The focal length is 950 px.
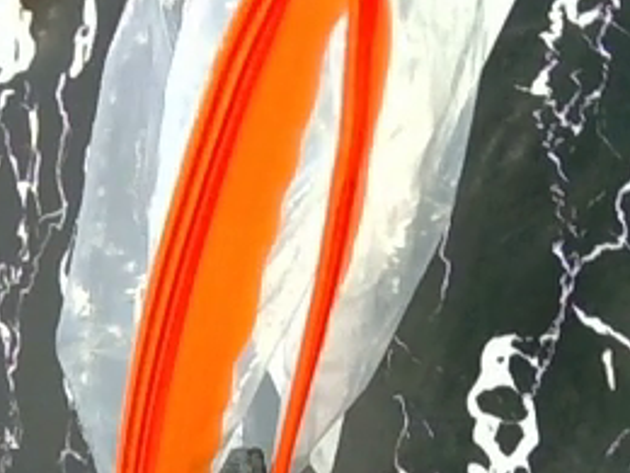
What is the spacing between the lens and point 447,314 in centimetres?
31.0

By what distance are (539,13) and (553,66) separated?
0.019 metres

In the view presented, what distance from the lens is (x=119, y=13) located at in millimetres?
437

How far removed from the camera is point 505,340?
29.6 centimetres

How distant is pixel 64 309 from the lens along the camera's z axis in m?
0.429

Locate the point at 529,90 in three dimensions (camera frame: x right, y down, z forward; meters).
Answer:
(0.066, -0.044, 0.305)

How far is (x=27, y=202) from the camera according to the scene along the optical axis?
46.2 centimetres

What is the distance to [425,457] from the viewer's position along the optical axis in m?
0.307

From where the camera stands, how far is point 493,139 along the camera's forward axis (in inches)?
12.22

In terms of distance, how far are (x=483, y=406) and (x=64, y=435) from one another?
8.37 inches

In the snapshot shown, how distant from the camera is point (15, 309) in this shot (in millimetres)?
457

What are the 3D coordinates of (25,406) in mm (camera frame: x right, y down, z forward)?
(-139, 81, 443)

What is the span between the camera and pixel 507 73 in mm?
310

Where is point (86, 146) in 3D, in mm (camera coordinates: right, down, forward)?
(-105, -40, 438)
